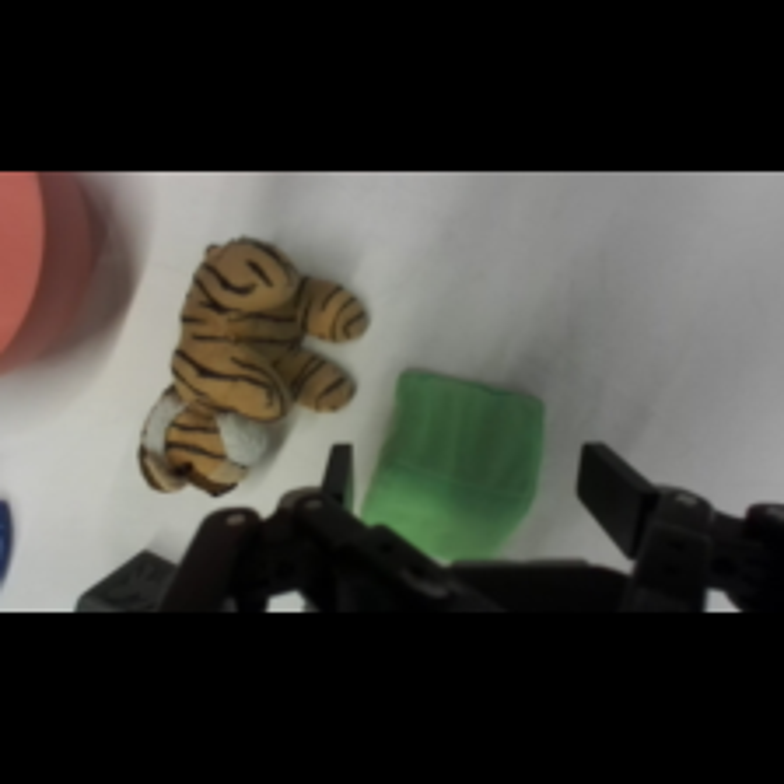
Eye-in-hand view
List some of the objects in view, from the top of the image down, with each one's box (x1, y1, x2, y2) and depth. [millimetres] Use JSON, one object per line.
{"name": "red round object", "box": [0, 172, 94, 374], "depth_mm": 194}
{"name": "tiger plush toy", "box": [140, 238, 368, 497], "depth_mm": 188}
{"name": "green cube", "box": [364, 371, 546, 560], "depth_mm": 203}

